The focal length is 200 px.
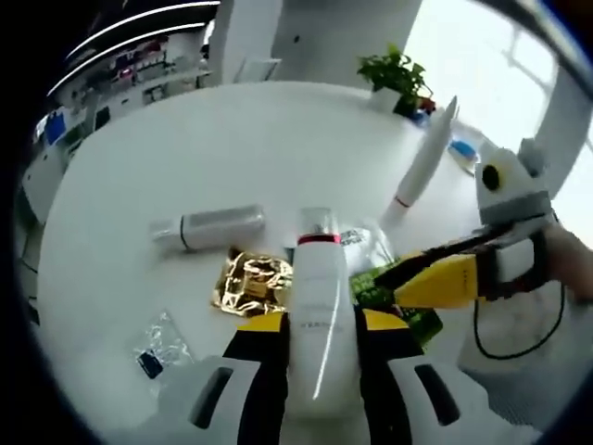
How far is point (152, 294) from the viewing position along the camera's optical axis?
0.412 feet

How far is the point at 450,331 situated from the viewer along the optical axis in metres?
0.161

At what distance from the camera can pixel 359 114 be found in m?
0.617

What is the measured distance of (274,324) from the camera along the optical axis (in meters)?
0.089

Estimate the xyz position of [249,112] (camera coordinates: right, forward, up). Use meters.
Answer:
(-0.173, 0.428, 0.302)

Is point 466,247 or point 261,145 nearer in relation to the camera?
point 466,247

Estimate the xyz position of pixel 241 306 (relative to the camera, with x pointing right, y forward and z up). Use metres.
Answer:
(-0.061, 0.145, -0.064)

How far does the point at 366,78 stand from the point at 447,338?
101.9cm

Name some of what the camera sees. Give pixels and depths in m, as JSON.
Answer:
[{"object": "red-banded bottle", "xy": [318, 278], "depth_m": 0.117}, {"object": "tall tube", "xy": [422, 162], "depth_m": 0.186}, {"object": "silver bottle", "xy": [213, 226], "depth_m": 0.159}, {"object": "counter", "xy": [232, 138], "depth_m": 0.318}]

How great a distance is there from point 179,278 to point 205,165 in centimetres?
18.3

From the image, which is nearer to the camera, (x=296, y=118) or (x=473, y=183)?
(x=296, y=118)

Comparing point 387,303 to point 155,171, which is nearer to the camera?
point 387,303

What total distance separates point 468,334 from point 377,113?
2.770 ft

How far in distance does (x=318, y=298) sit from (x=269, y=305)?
0.065m

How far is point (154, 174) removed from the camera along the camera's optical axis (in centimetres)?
22.0

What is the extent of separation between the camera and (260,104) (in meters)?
0.492

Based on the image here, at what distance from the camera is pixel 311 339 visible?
8.8 cm

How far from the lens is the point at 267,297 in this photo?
0.156 meters
